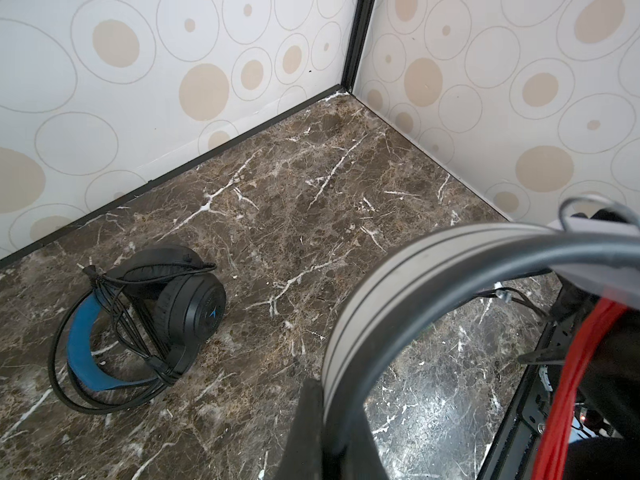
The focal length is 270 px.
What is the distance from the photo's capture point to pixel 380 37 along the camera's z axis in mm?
677

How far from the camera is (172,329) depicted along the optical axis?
13.57 inches

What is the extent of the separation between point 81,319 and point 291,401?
1.004 ft

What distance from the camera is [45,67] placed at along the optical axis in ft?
1.163

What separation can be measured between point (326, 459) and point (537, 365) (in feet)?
1.876

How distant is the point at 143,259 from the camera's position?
14.51 inches

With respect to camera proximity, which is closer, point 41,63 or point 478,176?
point 41,63

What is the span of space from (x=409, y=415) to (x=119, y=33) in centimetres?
66.7

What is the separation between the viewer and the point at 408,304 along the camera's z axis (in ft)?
0.211

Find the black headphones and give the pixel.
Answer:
(147, 321)

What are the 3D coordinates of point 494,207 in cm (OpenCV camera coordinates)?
(46.4, -8.2, 69.7)

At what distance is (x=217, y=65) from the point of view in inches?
20.12

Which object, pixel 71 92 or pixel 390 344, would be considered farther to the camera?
pixel 71 92

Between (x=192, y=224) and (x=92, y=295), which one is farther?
(x=192, y=224)

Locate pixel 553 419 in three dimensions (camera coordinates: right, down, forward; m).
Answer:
(0.111, 0.080, 0.124)

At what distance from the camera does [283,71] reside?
62.9 cm

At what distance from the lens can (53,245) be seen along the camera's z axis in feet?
1.496

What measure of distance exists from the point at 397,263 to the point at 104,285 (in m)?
0.442
